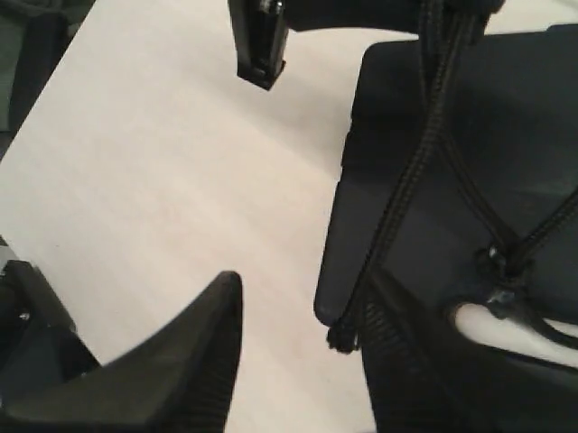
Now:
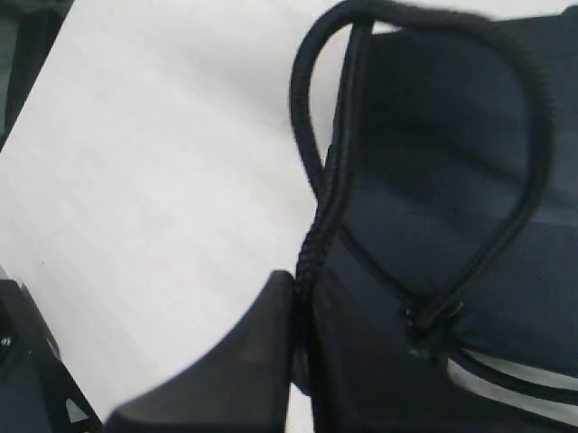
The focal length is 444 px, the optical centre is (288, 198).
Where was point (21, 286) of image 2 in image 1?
[34, 267]
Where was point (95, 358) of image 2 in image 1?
[111, 330]
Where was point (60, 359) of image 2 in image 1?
[74, 333]
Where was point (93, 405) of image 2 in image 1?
hidden
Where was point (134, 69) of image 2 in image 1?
[151, 65]
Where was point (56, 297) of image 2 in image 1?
[71, 276]
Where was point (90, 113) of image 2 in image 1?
[107, 105]
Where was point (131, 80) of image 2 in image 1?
[148, 76]
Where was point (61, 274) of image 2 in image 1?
[77, 255]
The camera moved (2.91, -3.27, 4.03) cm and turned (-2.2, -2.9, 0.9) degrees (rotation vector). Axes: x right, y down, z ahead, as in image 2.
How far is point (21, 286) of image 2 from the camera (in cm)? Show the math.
In image 1: (34, 267)
Lens distortion: small
Corrected for the turn = (34, 267) rotated by (2.2, 2.9, -0.9) degrees = (65, 252)
Shift in x = 65 - 21 = 44 px
Pixels from centre = 65 - 288 = -223 px
Depth = (focal length * move right - pixels from centre * move ahead) / shift = (444 * 2.91 - (-223) * 4.03) / 44 = (1292.04 - (-898.69)) / 44 = 2190.73 / 44 = 49.8 cm
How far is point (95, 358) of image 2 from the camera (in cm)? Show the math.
In image 1: (111, 330)
Lens distortion: small
Corrected for the turn = (111, 330) rotated by (2.2, 2.9, -0.9) degrees = (140, 312)
Shift in y = 312 - 358 = -46 px
Pixels from centre = 312 - 198 = 114 px
Depth = (focal length * move down - pixels from centre * move ahead) / shift = (444 * (-3.27) - 114 * 4.03) / (-46) = (-1451.88 - 459.42) / (-46) = -1911.3 / (-46) = 41.5 cm
